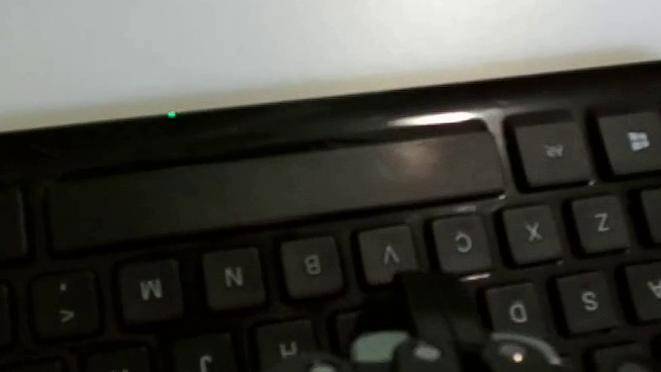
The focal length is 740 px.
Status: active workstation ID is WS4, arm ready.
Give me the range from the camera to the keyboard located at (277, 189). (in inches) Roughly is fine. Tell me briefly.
7 inches, roughly.
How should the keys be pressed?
Lightly, one at a time.
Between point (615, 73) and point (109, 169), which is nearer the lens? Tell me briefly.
point (109, 169)
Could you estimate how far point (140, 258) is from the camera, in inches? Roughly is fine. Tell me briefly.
About 7 inches.
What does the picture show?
A black computer keyboard, seen upside down on a pale surface, with part of a gripper at the bottom edge.
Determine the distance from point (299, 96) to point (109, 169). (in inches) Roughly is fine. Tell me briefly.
I get 2 inches.
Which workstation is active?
Workstation WS4
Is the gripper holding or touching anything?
It isn't visibly holding anything, but it is over the keys and may be touching them.
